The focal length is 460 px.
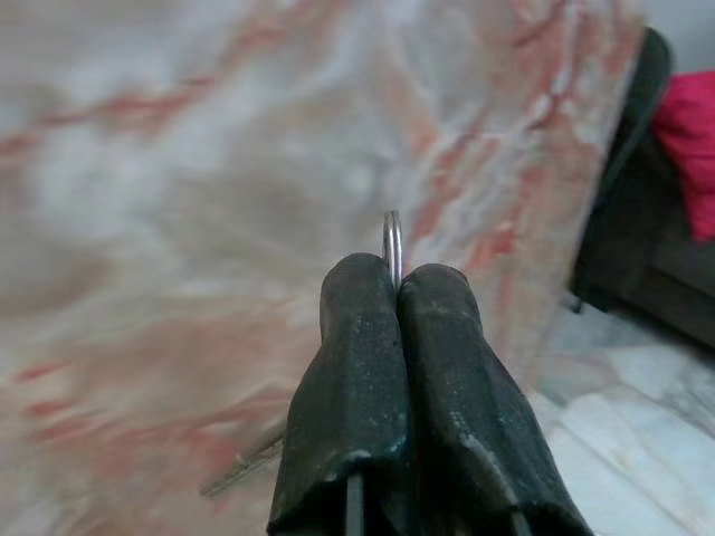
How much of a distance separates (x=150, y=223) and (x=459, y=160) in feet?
0.790

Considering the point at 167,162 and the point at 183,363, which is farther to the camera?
the point at 183,363

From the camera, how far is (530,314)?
61.8 centimetres

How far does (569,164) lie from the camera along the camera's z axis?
0.493m

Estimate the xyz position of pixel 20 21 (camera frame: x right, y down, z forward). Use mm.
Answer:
(-122, -89, 164)

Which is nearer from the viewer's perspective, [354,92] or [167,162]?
[167,162]

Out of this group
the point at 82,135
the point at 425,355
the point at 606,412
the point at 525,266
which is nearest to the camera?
the point at 425,355

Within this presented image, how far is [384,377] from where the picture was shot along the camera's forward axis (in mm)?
60

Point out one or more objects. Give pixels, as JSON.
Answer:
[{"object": "key ring", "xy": [393, 247]}]

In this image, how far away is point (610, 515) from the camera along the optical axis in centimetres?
87.2

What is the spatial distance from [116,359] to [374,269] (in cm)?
21.5

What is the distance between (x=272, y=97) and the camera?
0.782 ft

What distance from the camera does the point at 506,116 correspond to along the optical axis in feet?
1.247

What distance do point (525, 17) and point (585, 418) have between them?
3.168 feet

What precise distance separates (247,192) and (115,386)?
5.24 inches

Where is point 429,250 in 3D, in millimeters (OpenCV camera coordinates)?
(61, -15, 396)

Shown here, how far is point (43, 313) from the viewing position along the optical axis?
0.214m

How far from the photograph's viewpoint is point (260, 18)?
0.710 feet
